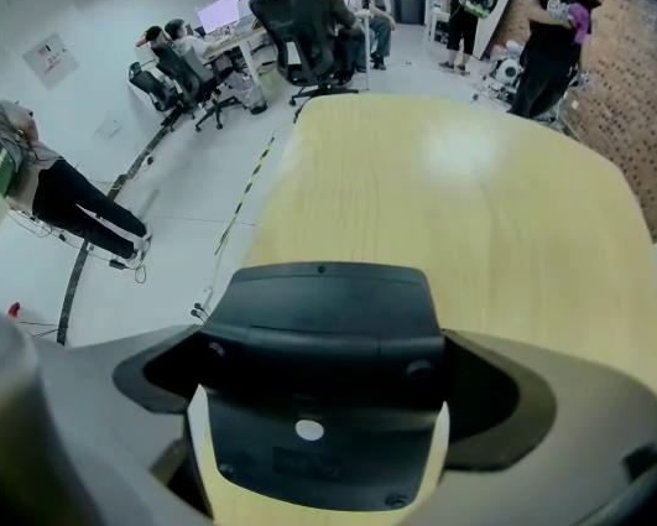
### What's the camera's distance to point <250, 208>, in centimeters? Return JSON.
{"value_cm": 109}

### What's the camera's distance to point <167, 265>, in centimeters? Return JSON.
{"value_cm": 102}

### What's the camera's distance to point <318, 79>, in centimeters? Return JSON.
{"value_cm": 97}

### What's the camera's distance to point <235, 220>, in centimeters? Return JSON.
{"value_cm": 107}

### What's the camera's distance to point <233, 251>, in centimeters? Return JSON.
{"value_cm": 100}

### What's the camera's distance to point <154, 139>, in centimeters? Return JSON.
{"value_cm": 171}

